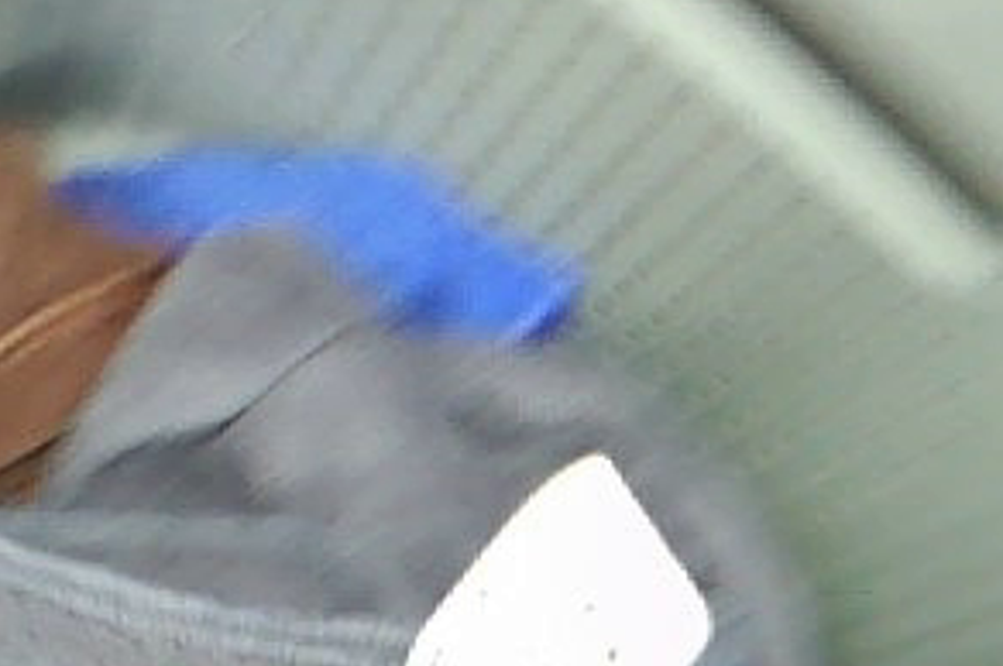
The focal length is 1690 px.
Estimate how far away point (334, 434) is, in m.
0.313
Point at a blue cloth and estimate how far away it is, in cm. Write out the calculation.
Pixel: (437, 269)
Opposite edges: (148, 158), (574, 302)
Size in pixels = sqrt((574 - 148)^2 + (302 - 158)^2) = 450 px
True size: about 9.3 cm
Depth = focal length * true size / size in pixels = 1690 * 9.3 / 450 = 34.9 cm
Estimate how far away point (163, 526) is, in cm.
29.8
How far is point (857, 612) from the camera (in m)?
0.408
